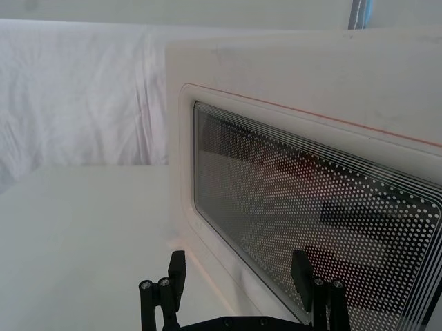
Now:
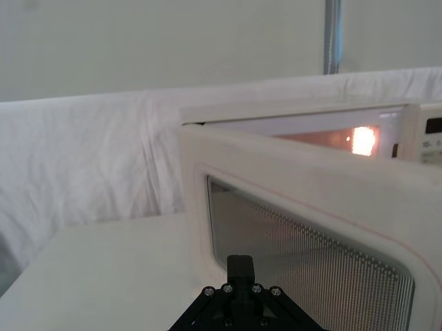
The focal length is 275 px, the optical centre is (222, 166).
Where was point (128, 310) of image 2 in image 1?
[92, 252]
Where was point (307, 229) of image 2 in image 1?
[308, 152]
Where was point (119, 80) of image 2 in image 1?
[121, 18]
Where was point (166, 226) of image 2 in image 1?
[152, 176]
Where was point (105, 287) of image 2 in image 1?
[73, 226]
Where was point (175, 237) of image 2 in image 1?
[160, 187]
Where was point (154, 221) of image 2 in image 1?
[141, 170]
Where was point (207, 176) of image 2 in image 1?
[195, 102]
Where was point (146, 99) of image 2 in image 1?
[146, 35]
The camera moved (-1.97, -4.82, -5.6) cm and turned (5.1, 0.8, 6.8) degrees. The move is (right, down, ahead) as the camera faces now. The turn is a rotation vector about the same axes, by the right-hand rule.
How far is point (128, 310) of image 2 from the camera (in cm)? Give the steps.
In image 1: (92, 252)
Lens distortion: small
Corrected for the turn = (92, 252) rotated by (-5.1, -0.8, -6.8) degrees = (96, 296)
Disparity in x = 96 - 128 = -32 px
Pixels from centre = 96 - 222 = -126 px
Depth = (focal length * move right - pixels from centre * move ahead) / disparity = (275 * (-1.97) - (-126) * (-5.6)) / (-32) = (-541.75 - 705.6) / (-32) = -1247.35 / (-32) = 39.0 cm
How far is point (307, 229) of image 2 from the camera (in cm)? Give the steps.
In image 1: (308, 152)
Lens distortion: small
Corrected for the turn = (308, 152) rotated by (-5.1, -0.8, -6.8) degrees = (303, 167)
Disparity in y = 167 - 229 = -62 px
Pixels from centre = 167 - 166 = 1 px
Depth = (focal length * move down - pixels from centre * move ahead) / disparity = (275 * (-4.82) - 1 * (-5.6)) / (-62) = (-1325.5 - (-5.6)) / (-62) = -1319.9 / (-62) = 21.3 cm
